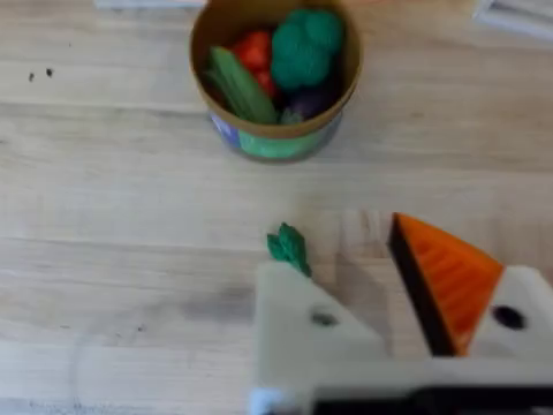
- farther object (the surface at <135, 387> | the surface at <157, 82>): The surface at <157, 82>
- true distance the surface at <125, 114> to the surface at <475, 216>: 36.3 centimeters
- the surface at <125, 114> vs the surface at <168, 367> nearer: The surface at <168, 367>
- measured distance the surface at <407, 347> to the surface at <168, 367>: 21.4 centimeters
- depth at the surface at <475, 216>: 40.7 centimeters
